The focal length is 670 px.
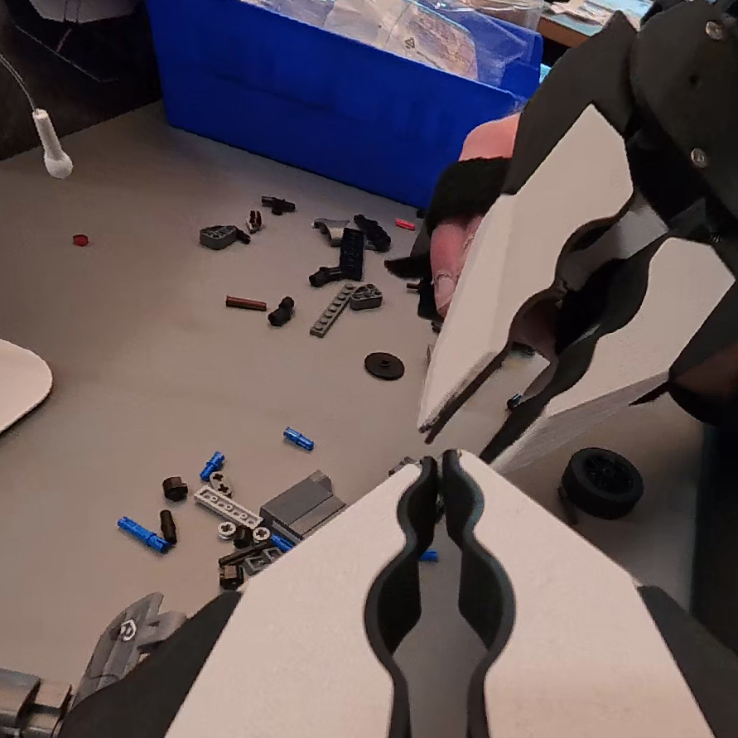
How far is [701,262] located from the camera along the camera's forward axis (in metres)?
0.198

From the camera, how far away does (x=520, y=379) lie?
431 mm

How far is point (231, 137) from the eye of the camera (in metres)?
0.618

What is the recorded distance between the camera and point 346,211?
0.572 meters

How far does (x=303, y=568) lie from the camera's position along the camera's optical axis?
0.096m

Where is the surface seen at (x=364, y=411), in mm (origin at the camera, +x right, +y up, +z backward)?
(1, -28, -379)

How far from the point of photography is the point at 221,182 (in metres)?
0.566

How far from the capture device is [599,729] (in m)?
0.064

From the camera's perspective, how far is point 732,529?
1.044 ft

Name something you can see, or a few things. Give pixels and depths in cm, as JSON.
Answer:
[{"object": "black wheel", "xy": [599, 479], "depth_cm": 34.1}]

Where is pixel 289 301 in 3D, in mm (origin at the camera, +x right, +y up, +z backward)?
(-44, 34, -437)
